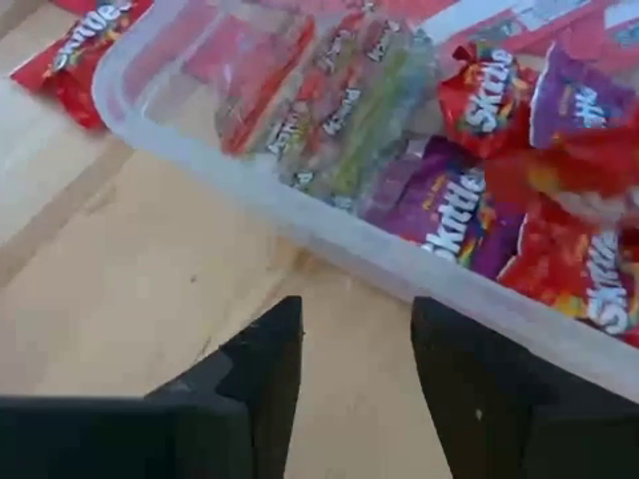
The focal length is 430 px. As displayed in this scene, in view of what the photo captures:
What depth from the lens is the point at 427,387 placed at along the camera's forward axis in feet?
0.302

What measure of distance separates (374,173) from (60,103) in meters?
0.165

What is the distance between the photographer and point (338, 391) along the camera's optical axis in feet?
0.534

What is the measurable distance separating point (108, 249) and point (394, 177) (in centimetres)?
12.7

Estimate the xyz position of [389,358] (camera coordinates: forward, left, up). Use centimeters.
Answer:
(16.9, -2.7, -4.7)

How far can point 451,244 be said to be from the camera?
16.6 centimetres

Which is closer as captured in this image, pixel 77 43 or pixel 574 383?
pixel 574 383

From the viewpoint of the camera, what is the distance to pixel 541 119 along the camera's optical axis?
0.545 ft

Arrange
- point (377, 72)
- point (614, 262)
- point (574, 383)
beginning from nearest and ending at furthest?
1. point (574, 383)
2. point (614, 262)
3. point (377, 72)

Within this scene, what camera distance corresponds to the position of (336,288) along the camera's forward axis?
0.591ft

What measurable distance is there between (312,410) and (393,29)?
0.578 ft

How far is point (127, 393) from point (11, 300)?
0.066m

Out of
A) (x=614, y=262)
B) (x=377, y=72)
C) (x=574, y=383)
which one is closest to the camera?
(x=574, y=383)

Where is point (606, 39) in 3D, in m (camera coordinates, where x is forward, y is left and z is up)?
(0.225, -0.148, 0.103)

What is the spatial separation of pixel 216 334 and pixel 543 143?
0.479 feet

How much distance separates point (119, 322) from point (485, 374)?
0.150 meters

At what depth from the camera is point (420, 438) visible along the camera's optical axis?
15.7 centimetres

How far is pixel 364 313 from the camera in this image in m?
0.176

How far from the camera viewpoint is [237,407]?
5.3cm

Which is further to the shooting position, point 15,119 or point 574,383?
point 15,119

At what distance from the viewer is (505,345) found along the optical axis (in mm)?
77

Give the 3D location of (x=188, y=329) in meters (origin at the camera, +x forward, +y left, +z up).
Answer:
(0.171, 0.053, -0.036)
